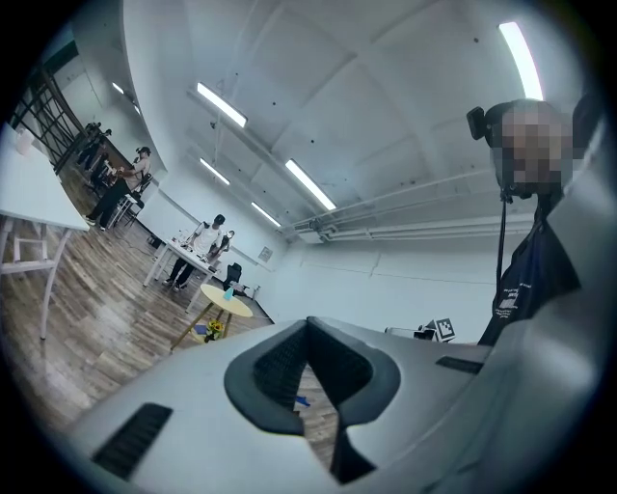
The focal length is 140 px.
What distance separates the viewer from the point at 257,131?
3115mm

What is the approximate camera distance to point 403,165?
2446mm

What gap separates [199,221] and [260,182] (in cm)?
312.6

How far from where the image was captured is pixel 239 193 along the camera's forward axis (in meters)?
5.800

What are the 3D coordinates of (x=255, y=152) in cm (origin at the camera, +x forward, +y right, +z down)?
(342.5, -141.3, -245.8)

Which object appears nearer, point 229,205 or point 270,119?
point 270,119

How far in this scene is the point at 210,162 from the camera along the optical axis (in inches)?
180.21

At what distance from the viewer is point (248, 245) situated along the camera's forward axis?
6.413 metres

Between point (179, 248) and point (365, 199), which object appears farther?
point (365, 199)

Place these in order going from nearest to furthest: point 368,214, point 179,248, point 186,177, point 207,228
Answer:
1. point 179,248
2. point 207,228
3. point 368,214
4. point 186,177

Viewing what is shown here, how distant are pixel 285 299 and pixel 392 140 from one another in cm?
525.2

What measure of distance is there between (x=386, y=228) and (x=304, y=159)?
2.596m

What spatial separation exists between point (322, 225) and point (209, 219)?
15.494ft

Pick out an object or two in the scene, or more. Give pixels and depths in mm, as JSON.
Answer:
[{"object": "bottle", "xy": [228, 295], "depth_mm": 1469}]

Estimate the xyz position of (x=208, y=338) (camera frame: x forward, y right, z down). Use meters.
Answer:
(1.194, -1.048, 0.993)

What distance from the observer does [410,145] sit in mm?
2057

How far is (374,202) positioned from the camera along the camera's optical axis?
352.0 cm

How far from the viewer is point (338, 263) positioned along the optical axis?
4.073 metres
